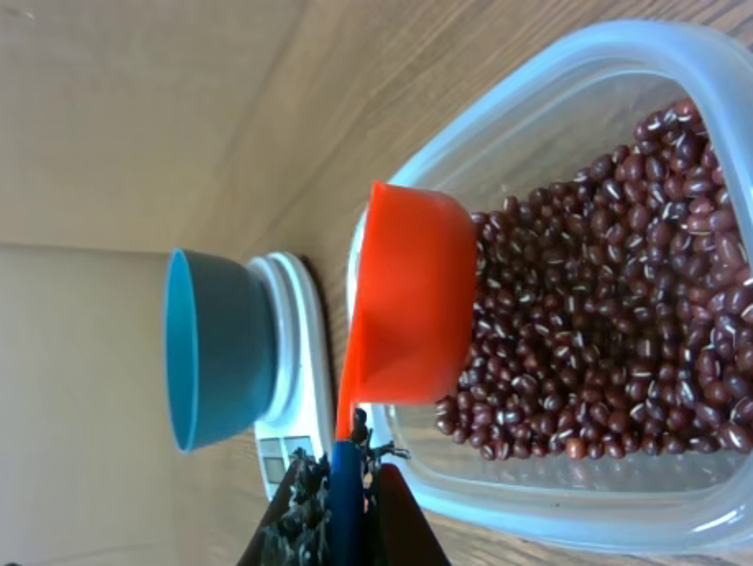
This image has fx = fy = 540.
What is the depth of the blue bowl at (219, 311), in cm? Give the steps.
True size ≈ 14.0 cm
Edges: (220, 257), (220, 440)
Size in pixels = 440 - 257 = 183 px
Distance from the camera = focal length × true size / size in pixels = 540 × 14.0 / 183 = 41.3 cm
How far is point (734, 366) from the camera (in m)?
0.136
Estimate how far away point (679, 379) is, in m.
0.148
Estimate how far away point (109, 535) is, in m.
1.062
